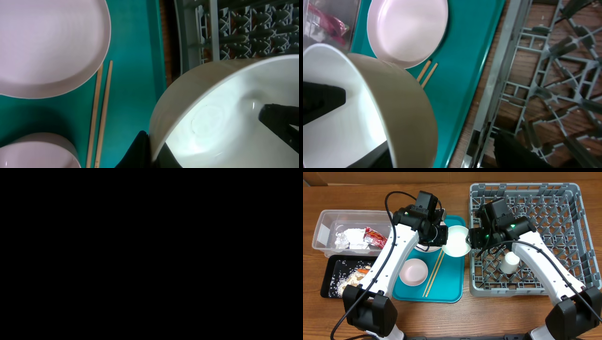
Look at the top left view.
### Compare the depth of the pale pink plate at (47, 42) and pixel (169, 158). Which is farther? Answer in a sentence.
Depth comparison of the pale pink plate at (47, 42) and pixel (169, 158): the farther is the pale pink plate at (47, 42).

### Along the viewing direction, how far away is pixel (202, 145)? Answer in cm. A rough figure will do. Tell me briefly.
Pixel (202, 145) is at a depth of 13 cm.

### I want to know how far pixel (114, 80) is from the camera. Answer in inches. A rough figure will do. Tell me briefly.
Measured from the camera, pixel (114, 80) is 9 in away.

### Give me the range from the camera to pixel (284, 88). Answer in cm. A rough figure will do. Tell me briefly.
In camera coordinates, pixel (284, 88) has a depth of 10 cm.

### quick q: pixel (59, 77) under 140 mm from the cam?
No

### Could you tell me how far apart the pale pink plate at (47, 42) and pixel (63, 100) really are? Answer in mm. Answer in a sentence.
The distance from the pale pink plate at (47, 42) to pixel (63, 100) is 83 mm.

